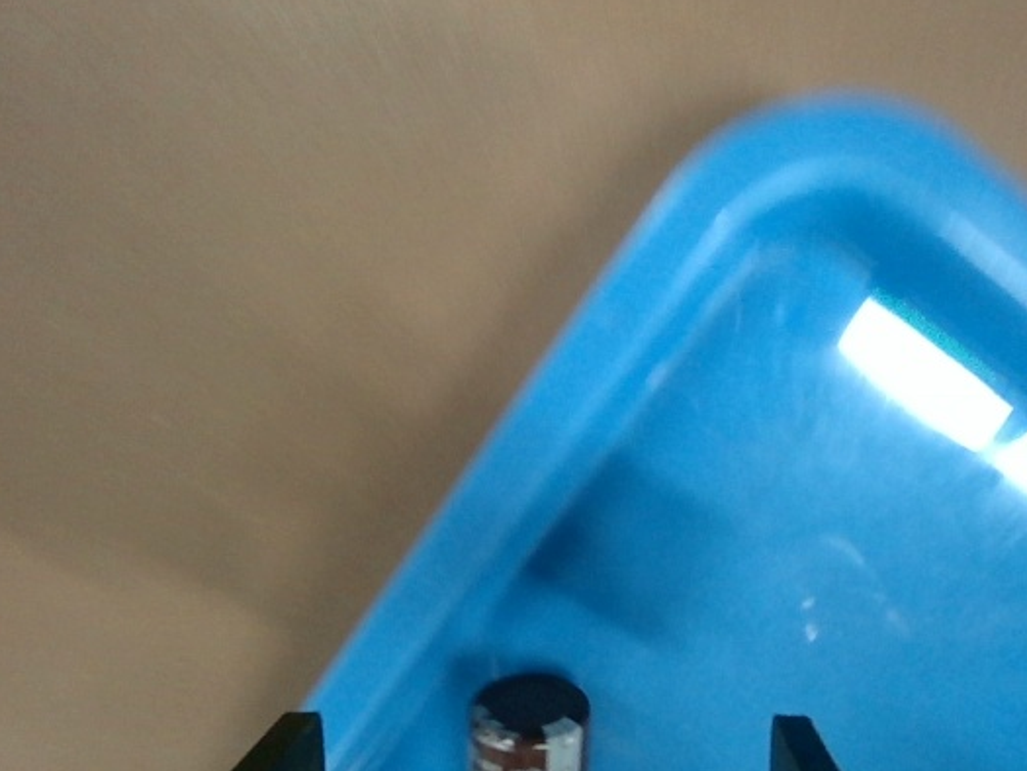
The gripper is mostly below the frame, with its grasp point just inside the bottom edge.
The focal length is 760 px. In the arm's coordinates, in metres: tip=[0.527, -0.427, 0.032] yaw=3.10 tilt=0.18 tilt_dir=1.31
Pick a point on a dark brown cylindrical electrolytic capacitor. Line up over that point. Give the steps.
Dark brown cylindrical electrolytic capacitor: at (531, 717)
Where the gripper would land: (549, 746)
Offset right in the image ≈ -0.004 m
Offset up in the image ≈ 0.002 m
Image right, in the arm's axes = (cos(yaw), sin(yaw)) = (cos(3.10), sin(3.10)) = (-0.999, 0.042)
Image up, in the arm's axes = (-sin(yaw), cos(yaw)) = (-0.042, -0.999)
Move = offset right * image right + offset up * image up = -0.004 * (-0.999, 0.042) + 0.002 * (-0.042, -0.999) = (0.004, -0.002) m
New position = tip + move = (0.527, -0.427) + (0.004, -0.002) = (0.531, -0.429) m
Length of the move = sqrt(0.004^2 + (-0.002)^2) = 0.004 m
Lined up to begin with (within 0.02 m)? 0.004 < 0.02, so yes
